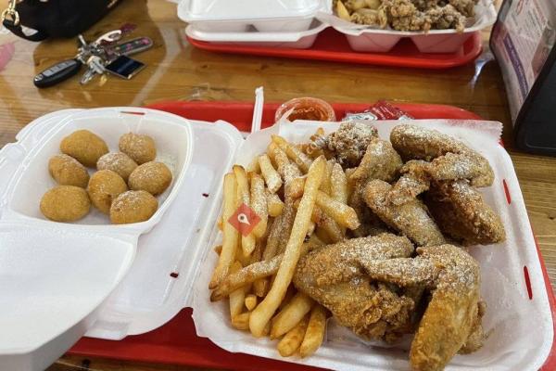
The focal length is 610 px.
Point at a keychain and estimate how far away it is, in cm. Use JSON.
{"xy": [92, 58], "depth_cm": 69.2}
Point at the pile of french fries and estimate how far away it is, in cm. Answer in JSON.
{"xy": [280, 242], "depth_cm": 43.8}
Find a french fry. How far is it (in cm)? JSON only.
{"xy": [290, 249], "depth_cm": 41.5}
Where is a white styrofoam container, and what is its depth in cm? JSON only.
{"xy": [259, 36], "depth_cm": 66.0}
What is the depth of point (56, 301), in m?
0.424
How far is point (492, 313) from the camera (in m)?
0.420
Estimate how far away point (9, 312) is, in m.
0.420
